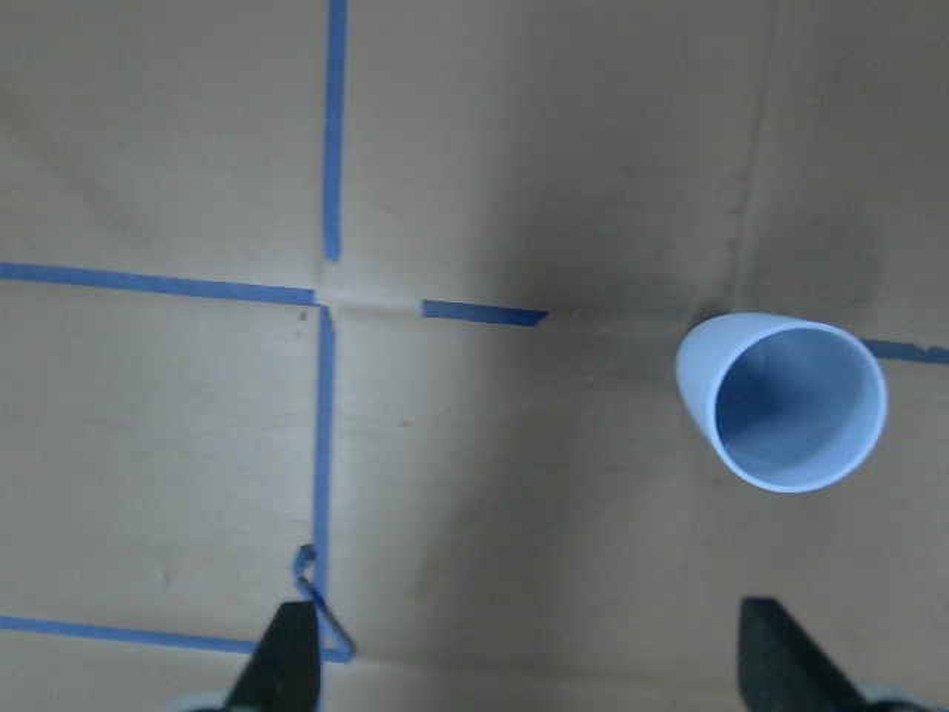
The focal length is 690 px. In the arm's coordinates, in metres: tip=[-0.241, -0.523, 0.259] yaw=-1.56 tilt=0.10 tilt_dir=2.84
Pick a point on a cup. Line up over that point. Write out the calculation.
Cup: at (782, 392)
Spot straight below the gripper: (512, 366)
Offset right in the image ≈ 0.150 m
Offset up in the image ≈ -0.008 m
Image right, in the arm's axes = (cos(yaw), sin(yaw)) = (cos(-1.56), sin(-1.56)) = (0.011, -1.000)
Image up, in the arm's axes = (-sin(yaw), cos(yaw)) = (1.000, 0.011)
Move = offset right × image right + offset up × image up = 0.150 × (0.011, -1.000) + (-0.008) × (1.000, 0.011) = (-0.006, -0.150) m
New position = tip + move = (-0.241, -0.523) + (-0.006, -0.150) = (-0.247, -0.673) m
Length of the move = √((-0.006)² + (-0.150)²) = 0.150 m
Already lined up (within 0.02 m)? 0.150 ≥ 0.02, so no
